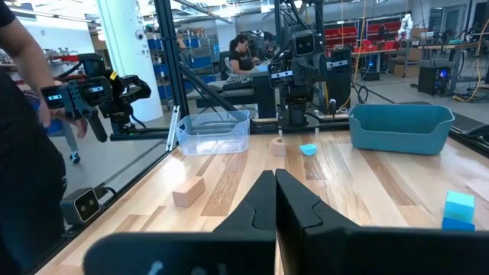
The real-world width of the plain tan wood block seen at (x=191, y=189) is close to 1.4 inches.
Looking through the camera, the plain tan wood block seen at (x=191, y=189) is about 17.4 inches away.
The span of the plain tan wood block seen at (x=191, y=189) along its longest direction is 2.5 inches.
